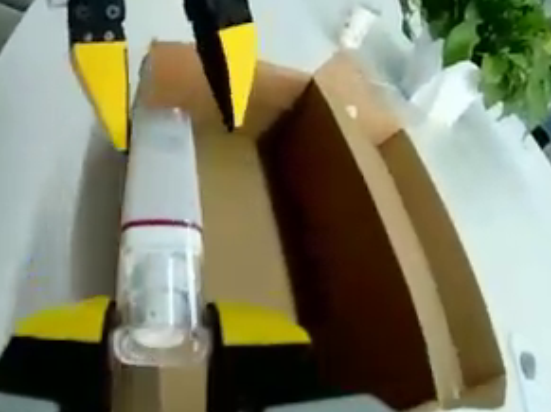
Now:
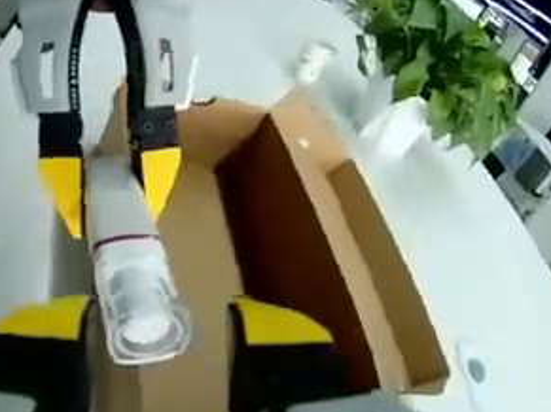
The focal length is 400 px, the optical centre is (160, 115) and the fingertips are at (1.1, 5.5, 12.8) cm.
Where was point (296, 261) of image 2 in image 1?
[347, 244]
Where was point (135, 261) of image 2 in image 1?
[161, 253]
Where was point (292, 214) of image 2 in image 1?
[341, 190]
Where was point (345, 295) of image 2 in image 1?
[401, 284]
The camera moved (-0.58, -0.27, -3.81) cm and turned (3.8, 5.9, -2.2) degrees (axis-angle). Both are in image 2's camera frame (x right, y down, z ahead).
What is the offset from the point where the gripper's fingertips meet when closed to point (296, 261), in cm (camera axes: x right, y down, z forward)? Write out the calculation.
In image 1: (347, 244)
Lens distortion: too large to triangulate
Estimated depth ≈ 29.4 cm
Right of the camera ≈ 10.9 cm
Down from the camera ≈ 11.8 cm
From the fingertips = (right, down, depth) - fingertips = (10.9, 11.8, 29.4) - (1.1, 5.5, 12.8) = (9.8, 6.3, 16.6) cm
Between the fingers? no
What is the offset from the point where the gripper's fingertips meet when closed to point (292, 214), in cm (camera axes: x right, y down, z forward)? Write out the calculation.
In image 1: (341, 190)
Lens distortion: too large to triangulate
Estimated depth ≈ 31.9 cm
Right of the camera ≈ 11.2 cm
Down from the camera ≈ 8.4 cm
From the fingertips = (right, down, depth) - fingertips = (11.2, 8.4, 31.9) - (1.1, 5.5, 12.8) = (10.1, 2.9, 19.1) cm
Between the fingers? no
